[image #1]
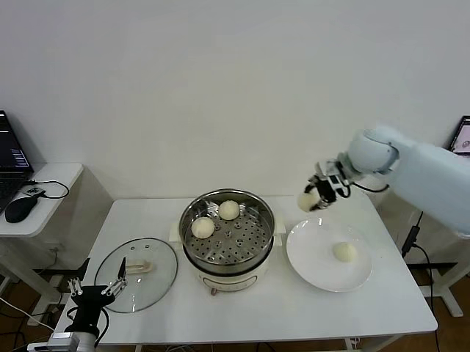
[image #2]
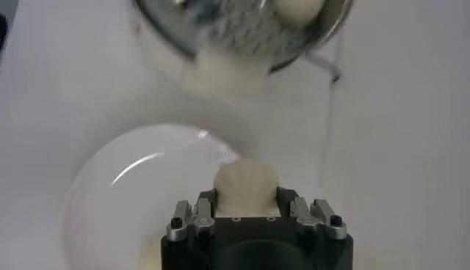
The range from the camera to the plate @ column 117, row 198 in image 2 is 15.2 inches.
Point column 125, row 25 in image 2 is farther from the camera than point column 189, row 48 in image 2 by 4.8 inches.
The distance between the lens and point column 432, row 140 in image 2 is 27.1 inches.
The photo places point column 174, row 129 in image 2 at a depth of 15.9 inches.
